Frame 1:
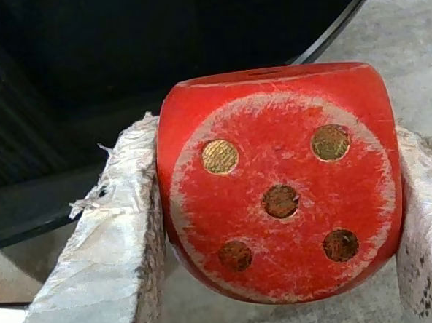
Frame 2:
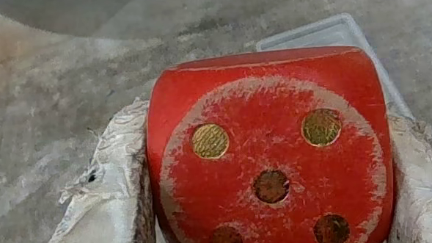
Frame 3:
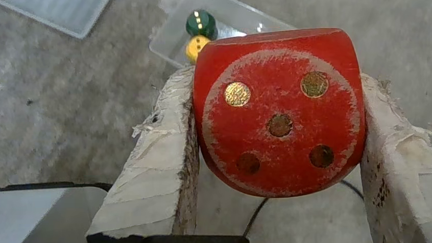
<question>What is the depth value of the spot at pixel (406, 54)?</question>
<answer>About 0.650 m</answer>
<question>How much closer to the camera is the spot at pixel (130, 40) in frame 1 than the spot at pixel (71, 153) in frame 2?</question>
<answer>0.434 m</answer>
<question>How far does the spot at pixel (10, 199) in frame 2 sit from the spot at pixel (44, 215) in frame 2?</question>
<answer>About 0.069 m</answer>
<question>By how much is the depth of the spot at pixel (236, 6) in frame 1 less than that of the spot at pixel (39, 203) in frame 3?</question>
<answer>0.096 m</answer>
